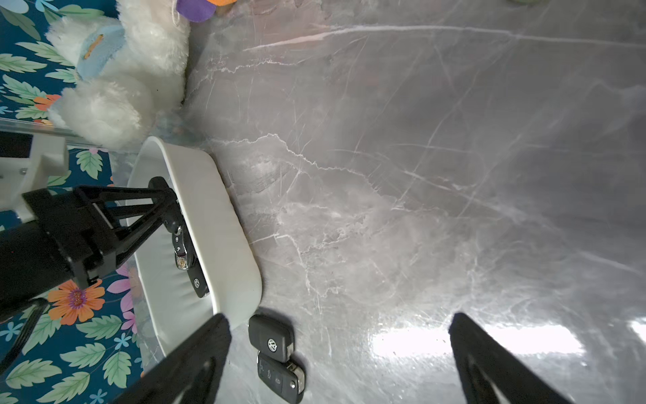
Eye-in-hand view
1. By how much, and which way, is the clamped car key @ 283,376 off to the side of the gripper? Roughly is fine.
0.05 metres to the left
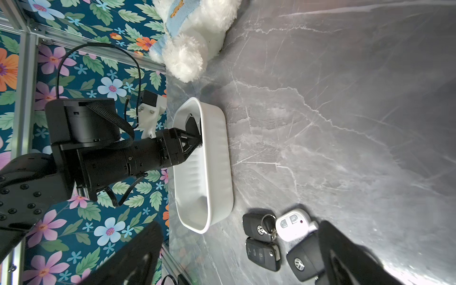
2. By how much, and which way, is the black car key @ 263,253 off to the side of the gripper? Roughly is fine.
0.04 metres to the right
